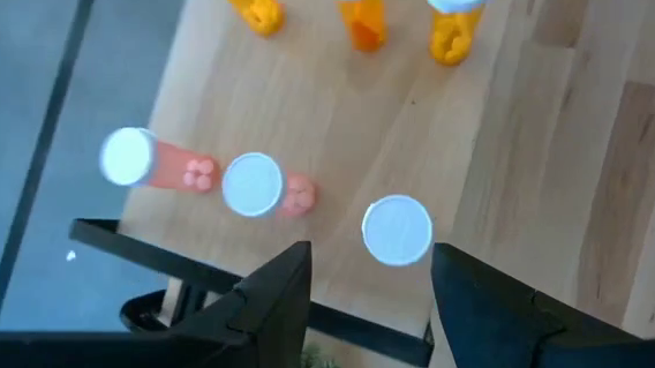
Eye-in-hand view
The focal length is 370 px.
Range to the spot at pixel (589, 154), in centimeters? Around 30.6 cm.
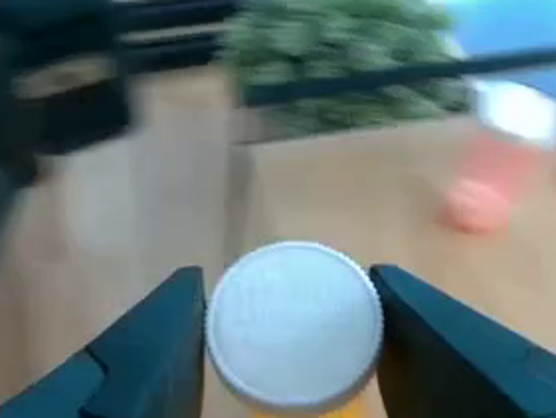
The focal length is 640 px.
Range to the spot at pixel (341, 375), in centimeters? Around 9.2 cm.
